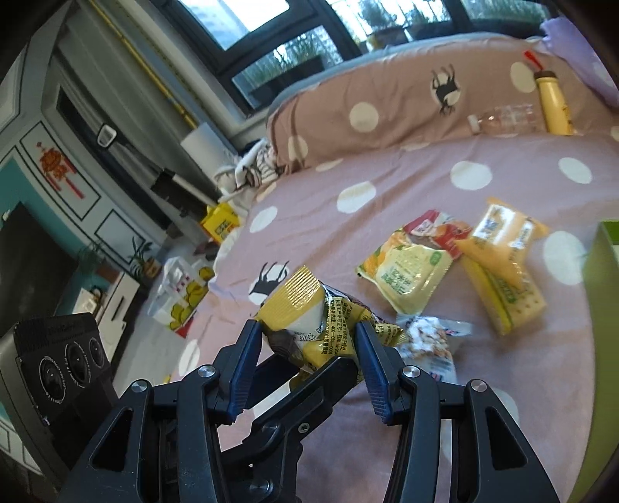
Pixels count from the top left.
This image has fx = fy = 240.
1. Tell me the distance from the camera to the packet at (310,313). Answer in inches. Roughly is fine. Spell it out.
Four inches.
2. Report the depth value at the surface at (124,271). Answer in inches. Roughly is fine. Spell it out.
Sixty-four inches.
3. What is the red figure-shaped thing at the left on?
a wall or door panel
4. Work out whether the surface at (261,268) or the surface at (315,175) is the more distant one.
The surface at (315,175).
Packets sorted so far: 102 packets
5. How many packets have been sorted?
102 packets
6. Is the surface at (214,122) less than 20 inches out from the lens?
Nope.
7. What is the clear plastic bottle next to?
It is lying next to a yellow bottle with a red top.
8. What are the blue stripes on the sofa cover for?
The sofa cover has no blue stripes; it is pinkish with pale spots.
